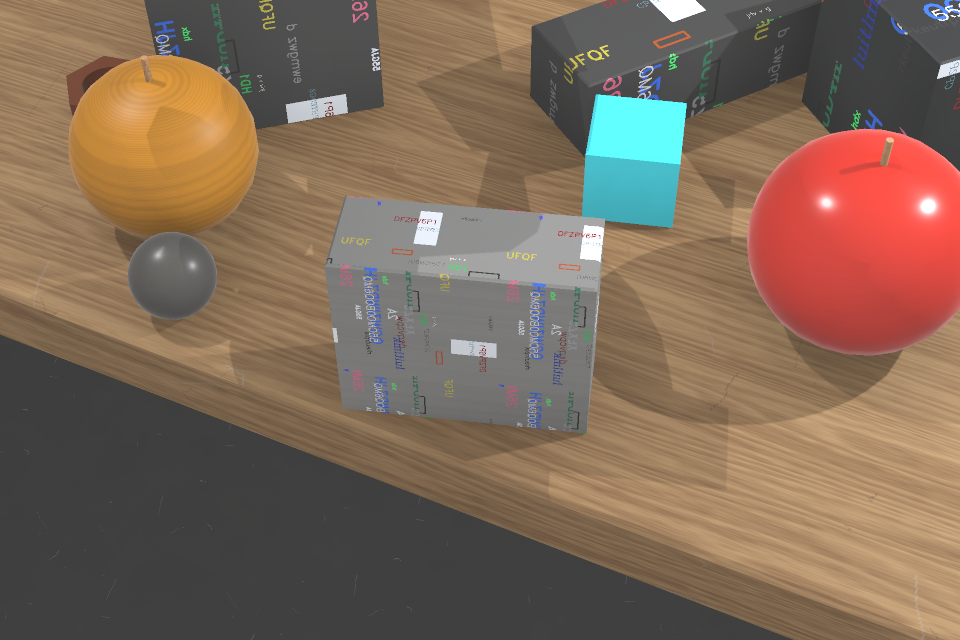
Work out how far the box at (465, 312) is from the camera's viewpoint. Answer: 18 inches
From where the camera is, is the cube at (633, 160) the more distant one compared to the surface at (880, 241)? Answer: Yes
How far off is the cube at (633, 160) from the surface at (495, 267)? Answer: 4 inches
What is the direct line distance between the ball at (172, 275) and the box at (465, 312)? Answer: 5 inches
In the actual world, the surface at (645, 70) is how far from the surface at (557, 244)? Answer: 6 inches
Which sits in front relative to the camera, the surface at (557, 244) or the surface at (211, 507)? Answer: The surface at (557, 244)
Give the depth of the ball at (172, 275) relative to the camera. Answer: 20 inches
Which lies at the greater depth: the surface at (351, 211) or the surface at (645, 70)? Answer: The surface at (645, 70)
